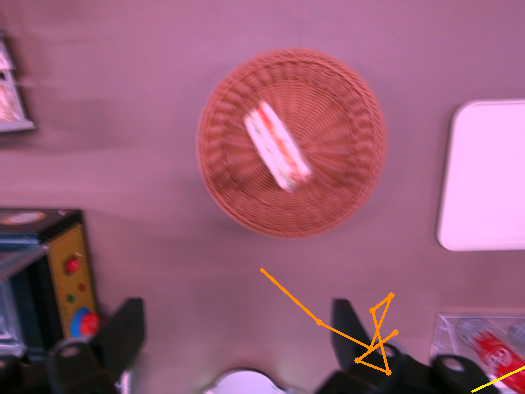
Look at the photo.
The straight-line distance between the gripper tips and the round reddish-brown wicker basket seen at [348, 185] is 0.414 meters.
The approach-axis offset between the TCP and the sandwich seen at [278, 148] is 0.306 meters.
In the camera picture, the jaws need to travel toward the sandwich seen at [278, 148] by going up.
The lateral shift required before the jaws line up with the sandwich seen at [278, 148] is 0.033 meters to the right.
